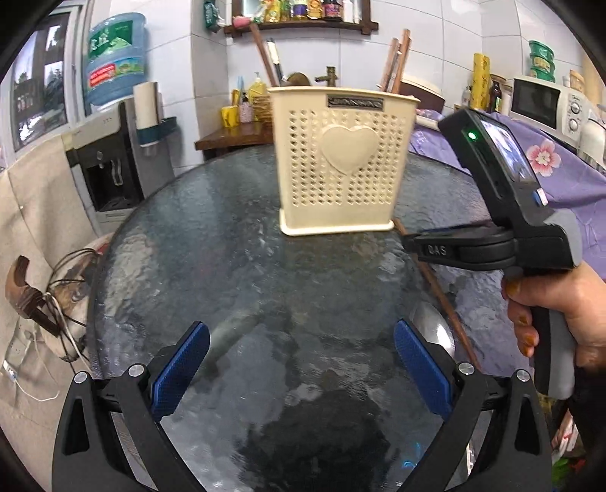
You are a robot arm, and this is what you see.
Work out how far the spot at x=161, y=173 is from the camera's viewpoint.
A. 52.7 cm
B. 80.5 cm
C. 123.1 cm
B.

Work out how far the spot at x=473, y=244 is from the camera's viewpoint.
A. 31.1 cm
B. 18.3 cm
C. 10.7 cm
C.

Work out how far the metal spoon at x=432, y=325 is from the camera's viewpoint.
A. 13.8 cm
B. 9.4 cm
A.

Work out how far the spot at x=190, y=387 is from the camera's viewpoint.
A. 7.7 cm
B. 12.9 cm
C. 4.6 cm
B.

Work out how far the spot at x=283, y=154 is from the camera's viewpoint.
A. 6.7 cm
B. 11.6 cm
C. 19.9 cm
C.

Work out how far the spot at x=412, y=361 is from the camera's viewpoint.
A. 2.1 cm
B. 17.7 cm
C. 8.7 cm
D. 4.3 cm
C.

